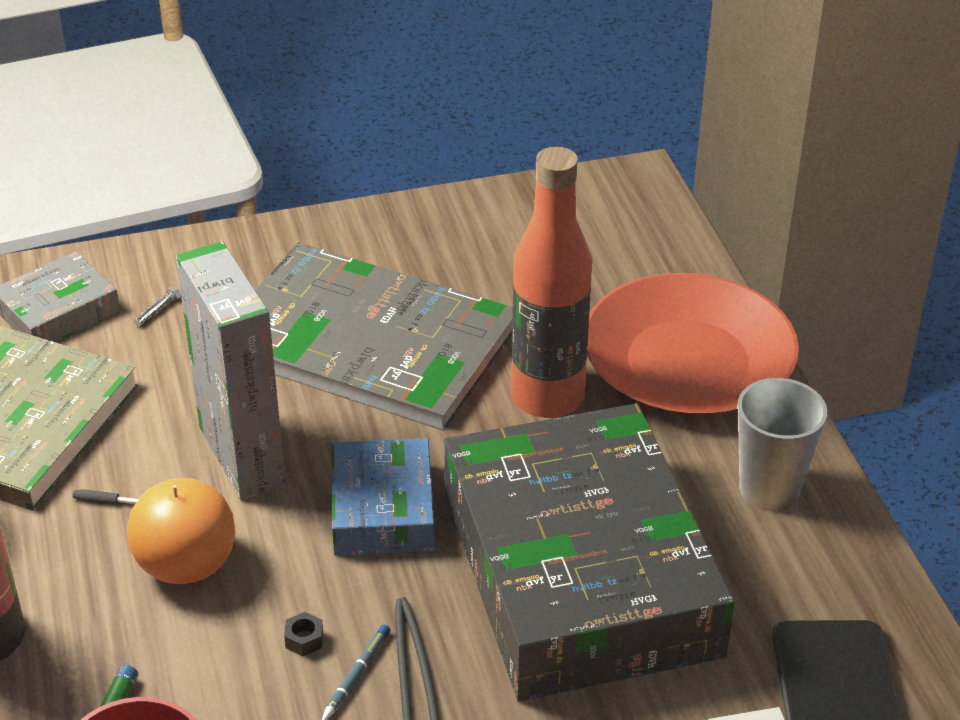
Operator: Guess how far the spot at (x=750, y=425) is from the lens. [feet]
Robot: About 4.3 feet
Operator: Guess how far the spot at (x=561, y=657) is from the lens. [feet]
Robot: About 4.0 feet
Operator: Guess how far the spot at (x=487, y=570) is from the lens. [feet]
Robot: About 4.1 feet
